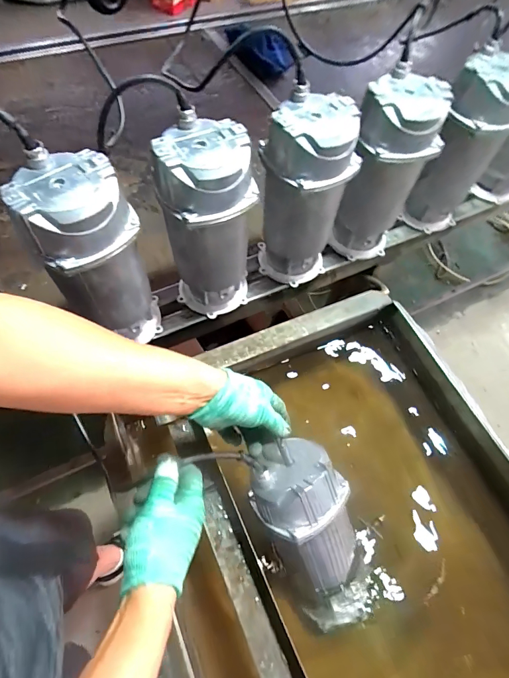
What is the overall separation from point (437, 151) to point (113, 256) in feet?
1.670

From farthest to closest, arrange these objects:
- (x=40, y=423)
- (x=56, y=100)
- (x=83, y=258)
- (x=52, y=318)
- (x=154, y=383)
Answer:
(x=40, y=423) > (x=56, y=100) > (x=83, y=258) > (x=154, y=383) > (x=52, y=318)

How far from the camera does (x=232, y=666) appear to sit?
0.629 metres

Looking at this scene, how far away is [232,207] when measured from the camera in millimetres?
483

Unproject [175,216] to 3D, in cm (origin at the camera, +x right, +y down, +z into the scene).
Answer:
(-10.0, -15.7, 47.2)

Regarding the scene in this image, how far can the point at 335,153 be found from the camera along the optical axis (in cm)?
49.6

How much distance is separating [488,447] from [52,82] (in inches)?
54.51

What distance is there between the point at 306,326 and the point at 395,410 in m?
0.289

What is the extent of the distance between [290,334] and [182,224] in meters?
0.292

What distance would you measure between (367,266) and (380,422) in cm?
34.0

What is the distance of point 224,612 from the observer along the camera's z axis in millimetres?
673

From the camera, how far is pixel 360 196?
25.03 inches

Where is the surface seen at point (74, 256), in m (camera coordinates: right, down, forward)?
(-0.211, -0.097, 0.433)

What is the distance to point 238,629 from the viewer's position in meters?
0.653

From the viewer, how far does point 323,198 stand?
0.545m

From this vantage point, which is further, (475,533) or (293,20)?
(293,20)

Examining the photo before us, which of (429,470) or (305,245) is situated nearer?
(305,245)

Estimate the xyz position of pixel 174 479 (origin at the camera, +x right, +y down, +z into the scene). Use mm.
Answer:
(-88, 155, 407)

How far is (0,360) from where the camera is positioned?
0.306 meters

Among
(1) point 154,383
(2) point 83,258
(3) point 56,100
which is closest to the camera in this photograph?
(1) point 154,383

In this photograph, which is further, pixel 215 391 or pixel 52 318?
pixel 215 391

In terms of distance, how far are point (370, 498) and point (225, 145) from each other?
708 mm

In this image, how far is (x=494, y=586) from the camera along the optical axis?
0.640 meters
